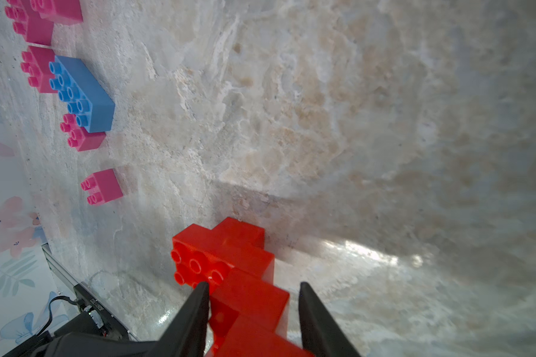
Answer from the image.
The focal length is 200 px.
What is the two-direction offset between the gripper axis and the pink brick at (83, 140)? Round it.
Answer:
left 17 cm / up 3 cm
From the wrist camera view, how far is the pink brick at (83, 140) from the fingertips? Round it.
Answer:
22 cm
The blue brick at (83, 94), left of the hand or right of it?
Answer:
left
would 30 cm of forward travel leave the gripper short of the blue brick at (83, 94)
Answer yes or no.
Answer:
no
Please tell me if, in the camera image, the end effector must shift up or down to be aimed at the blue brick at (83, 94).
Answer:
up
